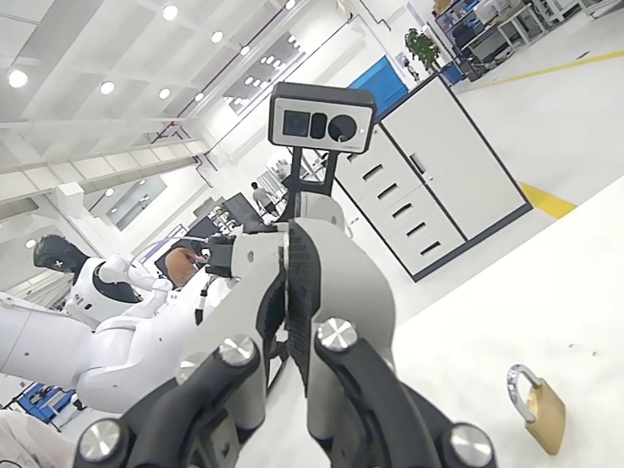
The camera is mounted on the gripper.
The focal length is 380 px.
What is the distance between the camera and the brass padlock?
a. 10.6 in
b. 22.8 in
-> a
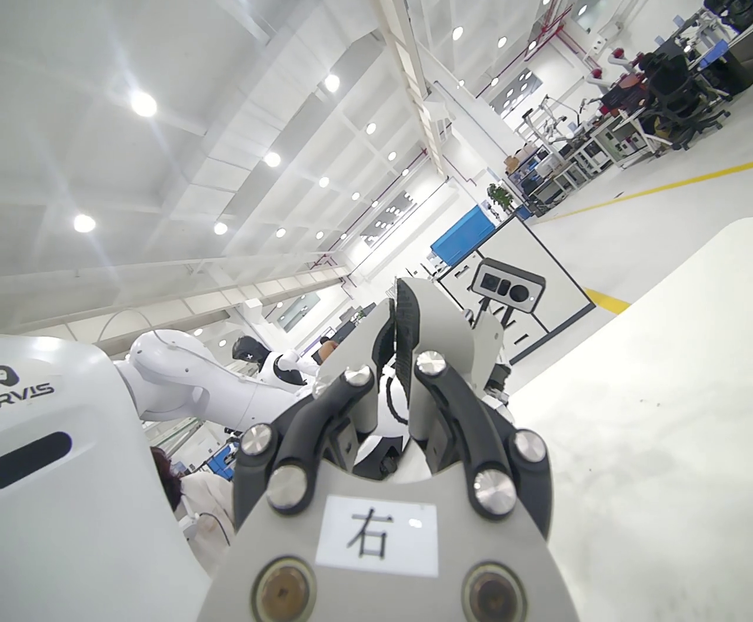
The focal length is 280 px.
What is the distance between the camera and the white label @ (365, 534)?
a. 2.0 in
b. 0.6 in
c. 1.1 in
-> a
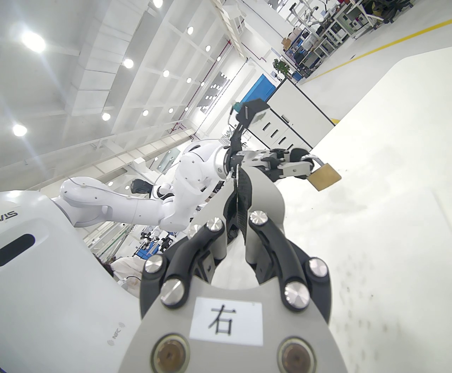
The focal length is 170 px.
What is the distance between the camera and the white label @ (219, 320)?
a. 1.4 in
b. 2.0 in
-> b
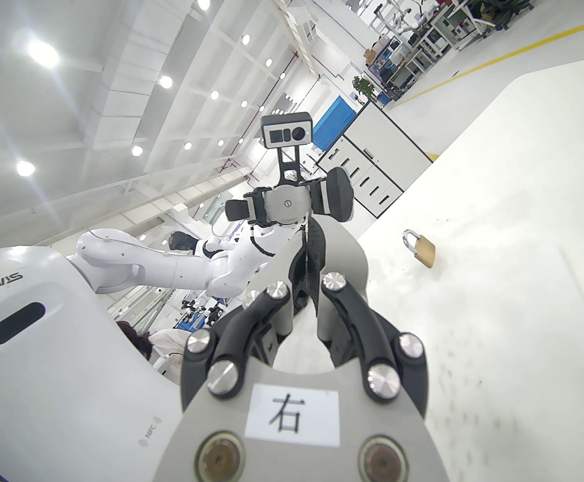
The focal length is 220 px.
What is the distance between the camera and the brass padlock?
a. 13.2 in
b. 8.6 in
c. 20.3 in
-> a
